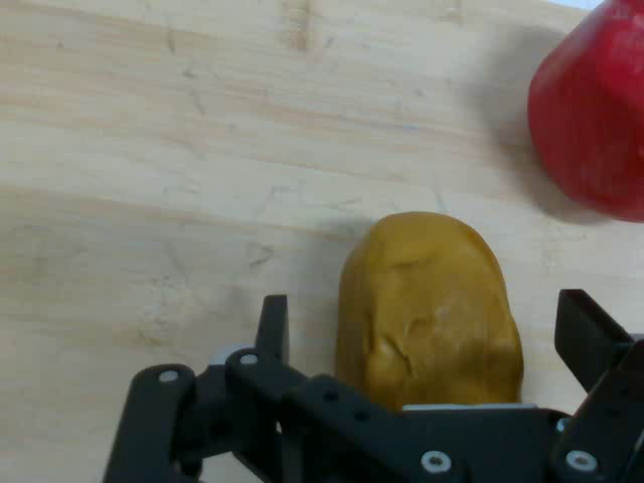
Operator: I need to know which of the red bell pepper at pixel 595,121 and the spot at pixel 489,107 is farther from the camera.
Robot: The spot at pixel 489,107
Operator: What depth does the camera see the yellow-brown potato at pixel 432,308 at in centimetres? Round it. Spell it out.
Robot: Seventeen centimetres
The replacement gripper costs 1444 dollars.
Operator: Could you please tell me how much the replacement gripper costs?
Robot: 1444 dollars
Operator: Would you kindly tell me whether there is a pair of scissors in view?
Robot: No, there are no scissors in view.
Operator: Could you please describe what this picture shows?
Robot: A dark gripper is positioned around a yellow-brown rounded lump on a pale surface, with a smooth red object partly visible in the upper right corner.
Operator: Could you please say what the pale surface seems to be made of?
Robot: Light-coloured wood
